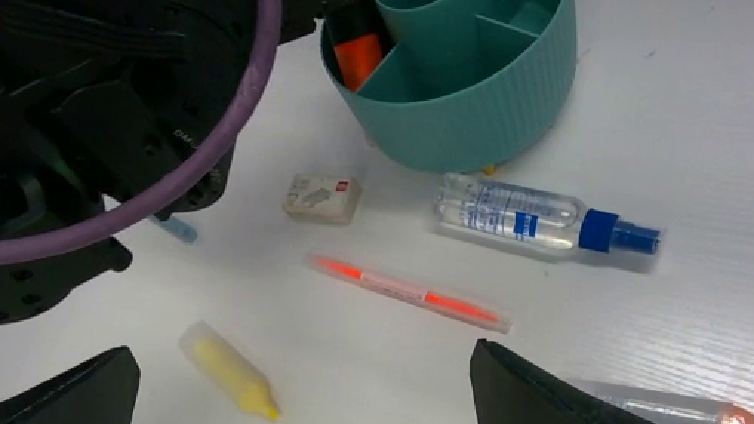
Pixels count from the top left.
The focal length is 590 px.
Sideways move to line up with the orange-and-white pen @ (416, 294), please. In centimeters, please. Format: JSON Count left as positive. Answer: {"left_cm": -6.6}
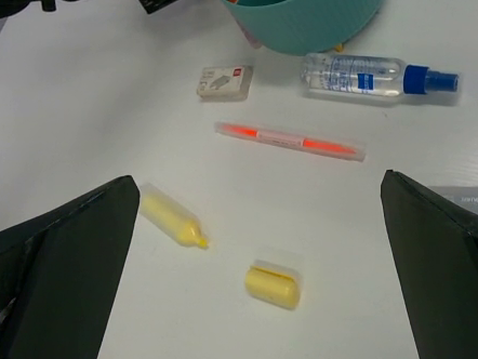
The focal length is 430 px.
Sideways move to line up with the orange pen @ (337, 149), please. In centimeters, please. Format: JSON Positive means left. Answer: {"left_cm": -5.9}
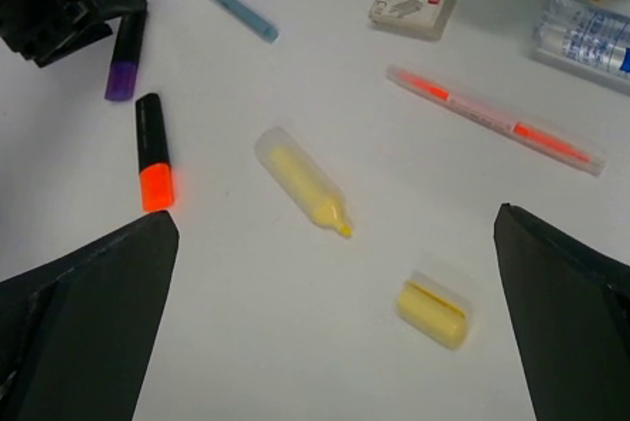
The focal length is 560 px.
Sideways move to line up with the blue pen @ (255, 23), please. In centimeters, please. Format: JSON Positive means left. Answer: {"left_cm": 7.3}
